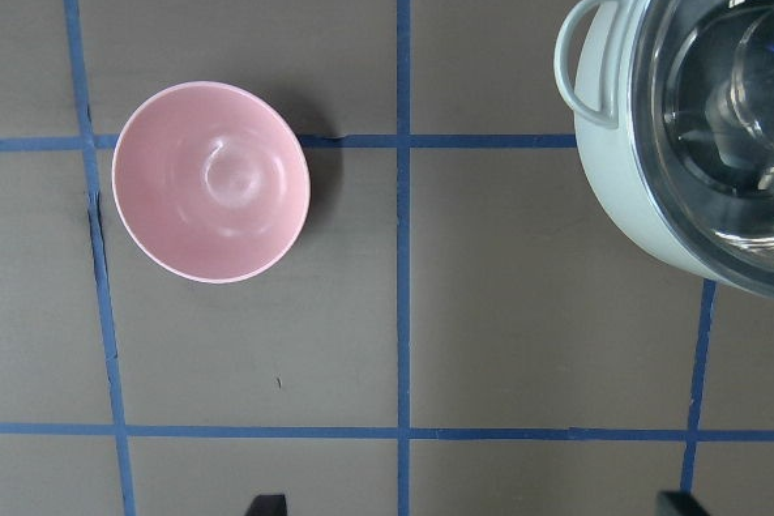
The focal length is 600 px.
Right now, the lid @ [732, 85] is 14.3 in from the gripper tips.
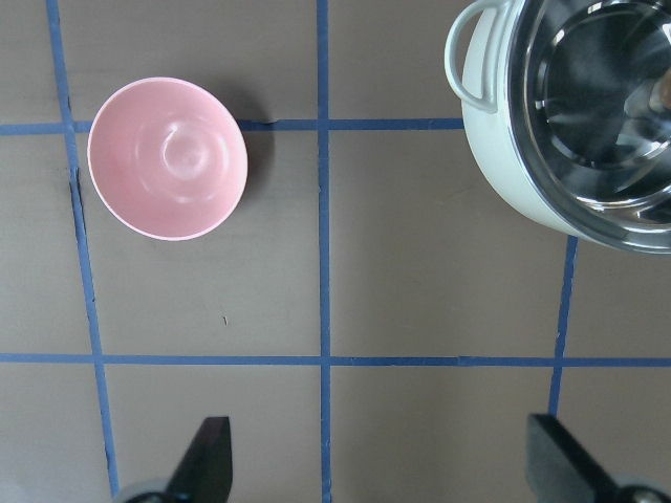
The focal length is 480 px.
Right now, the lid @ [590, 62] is 14.4 in from the gripper tips.
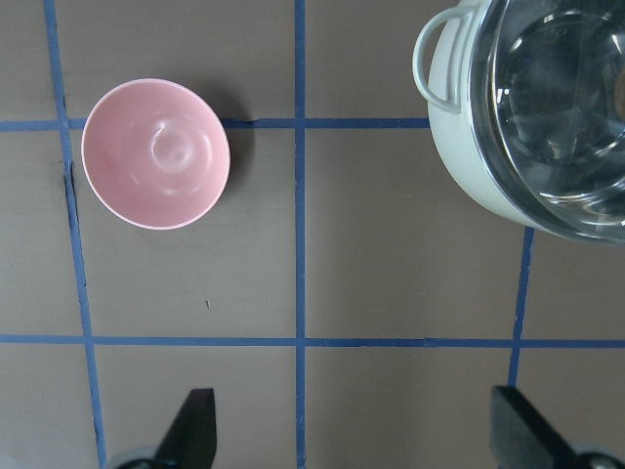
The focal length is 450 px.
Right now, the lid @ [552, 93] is 14.2 in from the gripper tips.
